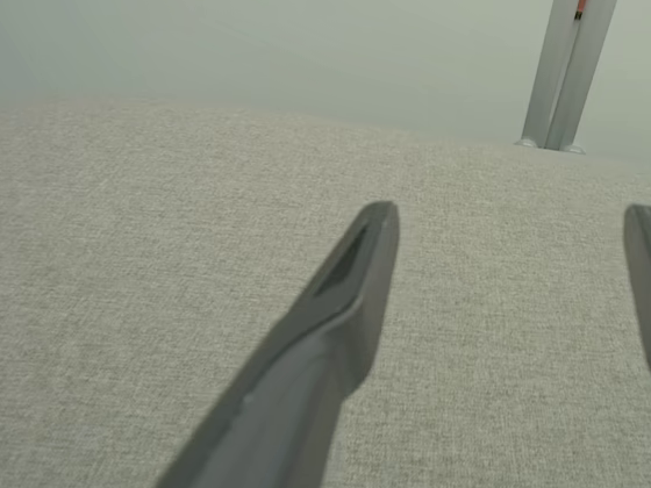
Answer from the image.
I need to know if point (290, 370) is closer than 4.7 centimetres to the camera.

no

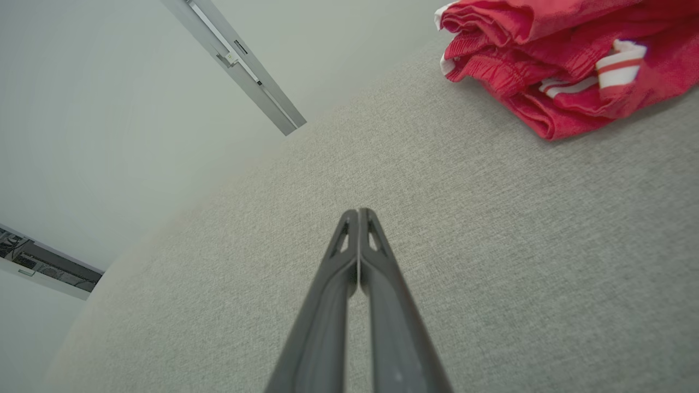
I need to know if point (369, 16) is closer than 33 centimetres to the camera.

no

